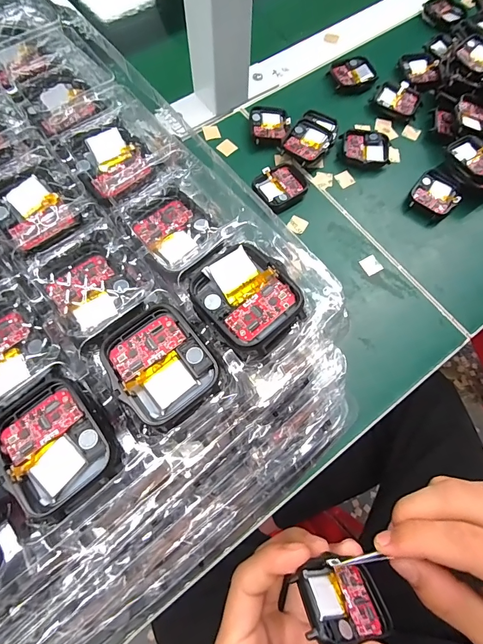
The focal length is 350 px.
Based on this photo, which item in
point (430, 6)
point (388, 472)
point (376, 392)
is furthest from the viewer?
point (388, 472)

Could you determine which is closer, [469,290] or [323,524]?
[469,290]

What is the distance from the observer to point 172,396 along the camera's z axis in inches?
5.57

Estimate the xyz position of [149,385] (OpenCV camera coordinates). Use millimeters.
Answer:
(-37, 26, 143)

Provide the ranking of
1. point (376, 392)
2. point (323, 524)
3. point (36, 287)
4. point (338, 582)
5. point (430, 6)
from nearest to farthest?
point (36, 287)
point (338, 582)
point (376, 392)
point (430, 6)
point (323, 524)

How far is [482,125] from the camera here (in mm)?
319

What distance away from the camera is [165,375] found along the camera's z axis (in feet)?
0.47

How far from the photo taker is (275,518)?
27.47 inches

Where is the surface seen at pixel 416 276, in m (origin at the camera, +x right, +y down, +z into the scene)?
(0.147, -0.038, 0.296)

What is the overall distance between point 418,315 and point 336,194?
0.13 metres

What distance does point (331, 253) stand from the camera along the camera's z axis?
29.9 centimetres

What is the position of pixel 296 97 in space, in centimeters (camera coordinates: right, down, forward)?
(5.7, -23.1, 36.3)

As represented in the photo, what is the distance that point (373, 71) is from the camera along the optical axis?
0.36 m

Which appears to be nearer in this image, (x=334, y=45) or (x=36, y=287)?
(x=36, y=287)

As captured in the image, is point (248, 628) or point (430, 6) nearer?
point (248, 628)

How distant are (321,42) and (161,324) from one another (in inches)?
16.14

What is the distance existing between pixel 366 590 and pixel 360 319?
173 millimetres

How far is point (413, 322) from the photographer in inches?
11.16

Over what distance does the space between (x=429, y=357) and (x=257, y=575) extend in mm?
197

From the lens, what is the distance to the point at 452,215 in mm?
318

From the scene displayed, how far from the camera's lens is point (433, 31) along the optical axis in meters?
0.40

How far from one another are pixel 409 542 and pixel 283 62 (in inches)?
17.19

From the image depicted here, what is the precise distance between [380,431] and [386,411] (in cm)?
39.4
